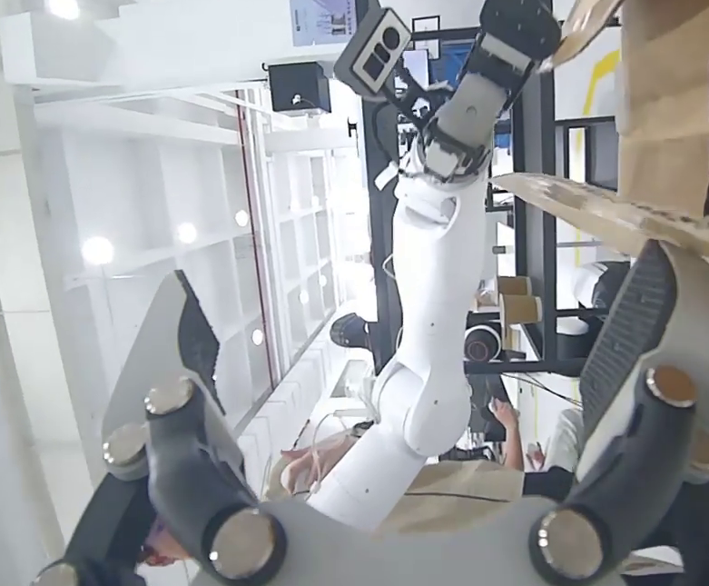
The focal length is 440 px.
Depth reading at pixel x=138, y=533?
Approx. 0.09 m.

Depth reading at pixel x=247, y=226?
Approx. 5.57 m.

Depth reading at pixel x=232, y=478?
Approx. 0.08 m.

Depth reading at pixel x=261, y=69?
Approx. 3.68 m.

